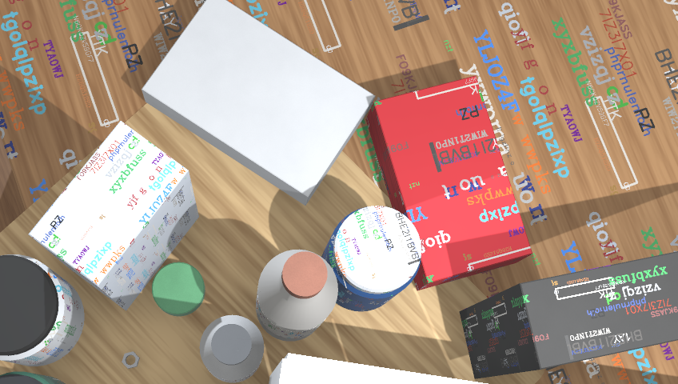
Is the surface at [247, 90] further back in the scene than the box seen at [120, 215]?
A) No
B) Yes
B
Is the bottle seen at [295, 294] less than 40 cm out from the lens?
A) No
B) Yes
A
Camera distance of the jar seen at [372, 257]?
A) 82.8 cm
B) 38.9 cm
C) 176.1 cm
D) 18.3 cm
A
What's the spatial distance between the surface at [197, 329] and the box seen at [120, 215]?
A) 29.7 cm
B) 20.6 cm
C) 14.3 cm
B
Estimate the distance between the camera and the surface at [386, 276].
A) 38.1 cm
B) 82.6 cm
B
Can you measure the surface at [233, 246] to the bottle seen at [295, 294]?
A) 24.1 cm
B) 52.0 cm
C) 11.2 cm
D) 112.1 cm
A
